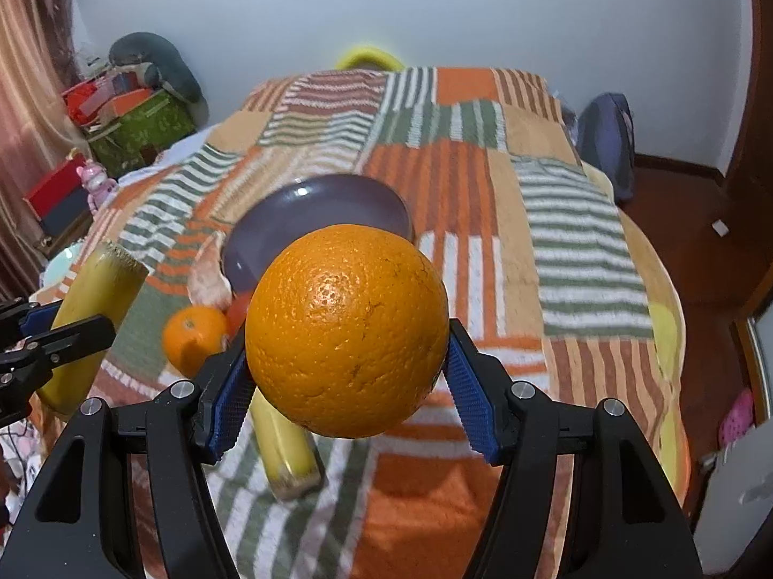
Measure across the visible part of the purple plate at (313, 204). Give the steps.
True size: about 19.4 cm
Edge pixels: (222, 252), (399, 196)
Apparent size = sqrt((399 - 222)^2 + (252 - 196)^2) = 186 px
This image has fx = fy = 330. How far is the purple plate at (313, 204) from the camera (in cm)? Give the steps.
Depth = focal length * true size / apparent size = 330 * 19.4 / 186 = 34.4 cm
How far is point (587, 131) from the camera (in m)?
1.04
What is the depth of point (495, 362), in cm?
8.4
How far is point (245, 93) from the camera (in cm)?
149.1
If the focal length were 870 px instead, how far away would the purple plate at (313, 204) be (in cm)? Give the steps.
Depth = focal length * true size / apparent size = 870 * 19.4 / 186 = 90.7 cm
